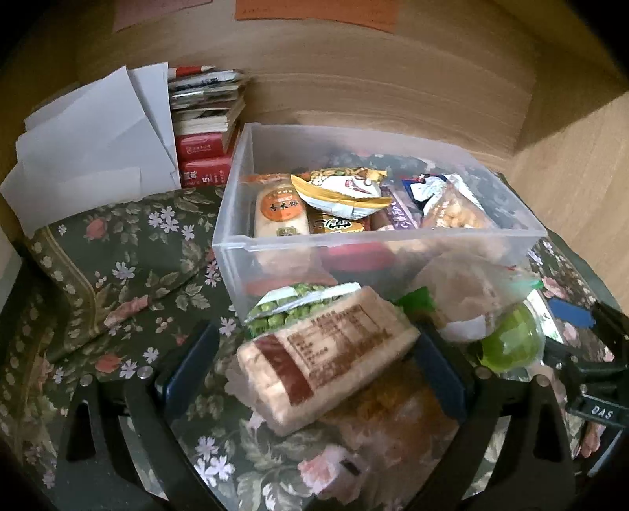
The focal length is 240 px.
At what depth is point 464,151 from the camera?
9.13 inches

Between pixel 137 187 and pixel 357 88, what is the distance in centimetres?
29.4

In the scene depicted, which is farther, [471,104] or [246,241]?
[471,104]

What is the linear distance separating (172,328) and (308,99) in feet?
0.991

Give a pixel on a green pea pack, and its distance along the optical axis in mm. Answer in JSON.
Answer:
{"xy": [287, 311], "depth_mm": 100}

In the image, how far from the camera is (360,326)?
0.311 ft

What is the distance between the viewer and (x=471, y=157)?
22.4 cm

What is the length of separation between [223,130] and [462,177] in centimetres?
27.1

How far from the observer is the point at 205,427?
0.300 ft

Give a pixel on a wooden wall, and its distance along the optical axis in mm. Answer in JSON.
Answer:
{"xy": [374, 79], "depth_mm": 258}

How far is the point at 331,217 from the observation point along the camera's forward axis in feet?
0.544

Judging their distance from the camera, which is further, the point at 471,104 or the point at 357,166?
the point at 471,104

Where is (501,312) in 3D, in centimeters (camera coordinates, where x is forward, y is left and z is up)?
(10.2, -10.3, -3.2)

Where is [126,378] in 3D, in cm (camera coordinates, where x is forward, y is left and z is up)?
(9.6, 11.1, -7.3)

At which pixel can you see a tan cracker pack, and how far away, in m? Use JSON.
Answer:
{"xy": [326, 362], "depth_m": 0.082}

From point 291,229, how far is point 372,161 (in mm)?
148

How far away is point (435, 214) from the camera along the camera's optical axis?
17.0 centimetres

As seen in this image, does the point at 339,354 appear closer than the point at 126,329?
Yes

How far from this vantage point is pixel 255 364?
0.080m

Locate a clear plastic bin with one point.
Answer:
(377, 244)

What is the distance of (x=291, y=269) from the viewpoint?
0.112 m
